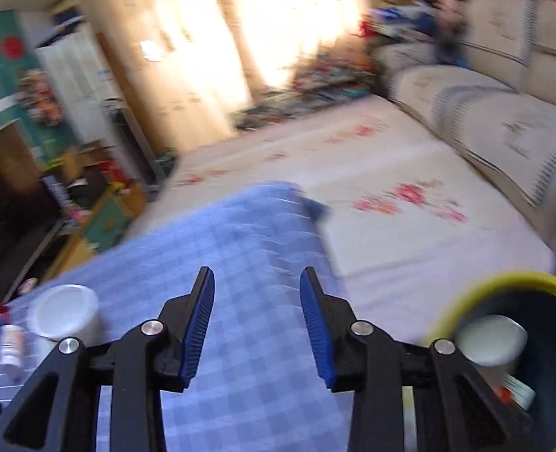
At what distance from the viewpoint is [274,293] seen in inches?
10.21

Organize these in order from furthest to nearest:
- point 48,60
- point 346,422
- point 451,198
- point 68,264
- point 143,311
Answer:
point 48,60, point 68,264, point 451,198, point 143,311, point 346,422

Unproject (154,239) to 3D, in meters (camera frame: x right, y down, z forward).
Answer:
(-0.166, 0.020, 0.355)

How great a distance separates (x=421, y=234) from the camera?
2.905 ft

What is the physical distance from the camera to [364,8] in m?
1.902

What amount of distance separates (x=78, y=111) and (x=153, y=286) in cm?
241.4

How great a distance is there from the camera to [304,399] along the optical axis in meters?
0.175

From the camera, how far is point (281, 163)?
5.293ft

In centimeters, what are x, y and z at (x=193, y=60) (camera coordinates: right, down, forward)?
(-75.2, -151.3, 217.7)

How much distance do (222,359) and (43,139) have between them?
246.5 cm

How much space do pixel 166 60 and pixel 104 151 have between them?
3.408ft

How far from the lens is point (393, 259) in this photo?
2.802 ft

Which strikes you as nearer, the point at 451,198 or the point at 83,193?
the point at 451,198

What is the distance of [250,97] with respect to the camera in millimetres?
2442

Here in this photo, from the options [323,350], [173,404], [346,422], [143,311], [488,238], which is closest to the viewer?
[323,350]

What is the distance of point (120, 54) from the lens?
2.029m

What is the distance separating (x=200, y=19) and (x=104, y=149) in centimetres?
143.2

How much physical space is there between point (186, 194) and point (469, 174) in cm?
159.0

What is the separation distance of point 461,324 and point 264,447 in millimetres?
219

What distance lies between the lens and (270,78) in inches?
92.72

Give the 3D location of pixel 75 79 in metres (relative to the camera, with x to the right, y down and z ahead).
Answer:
(-1.703, -1.221, 1.685)

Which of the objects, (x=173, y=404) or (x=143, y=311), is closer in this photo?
(x=173, y=404)
